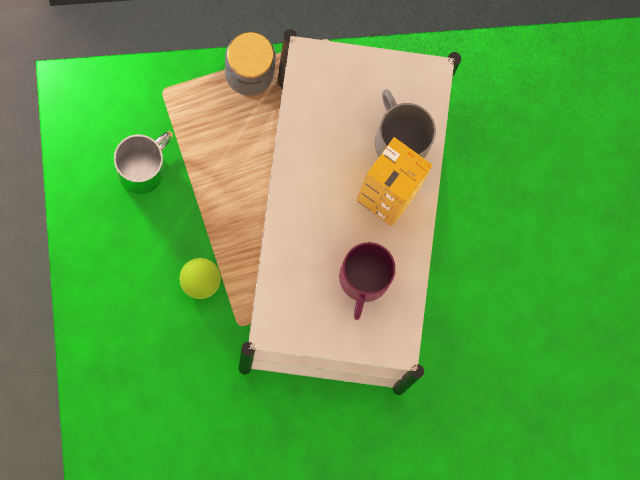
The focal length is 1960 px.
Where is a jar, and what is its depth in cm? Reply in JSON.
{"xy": [250, 63], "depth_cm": 333.9}
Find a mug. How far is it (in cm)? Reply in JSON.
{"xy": [141, 162], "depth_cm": 342.9}
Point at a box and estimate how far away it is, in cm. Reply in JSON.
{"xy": [393, 181], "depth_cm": 291.4}
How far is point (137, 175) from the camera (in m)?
3.425
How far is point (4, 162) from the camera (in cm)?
414.4
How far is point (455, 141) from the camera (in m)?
3.471
